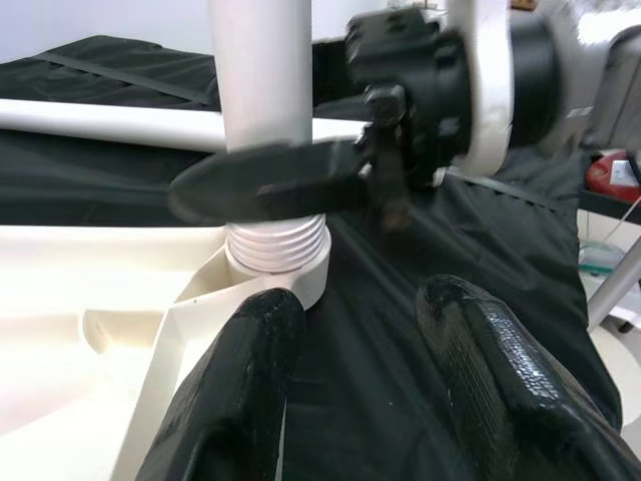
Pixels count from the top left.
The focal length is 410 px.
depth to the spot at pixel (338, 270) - 8.6in.
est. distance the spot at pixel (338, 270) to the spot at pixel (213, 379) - 6.2in.
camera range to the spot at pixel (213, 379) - 2.5in.
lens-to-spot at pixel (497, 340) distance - 2.6in.
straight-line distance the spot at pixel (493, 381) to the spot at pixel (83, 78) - 17.9in.
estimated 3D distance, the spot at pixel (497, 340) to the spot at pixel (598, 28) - 4.4in.
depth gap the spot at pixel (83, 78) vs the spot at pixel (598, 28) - 10.5in.
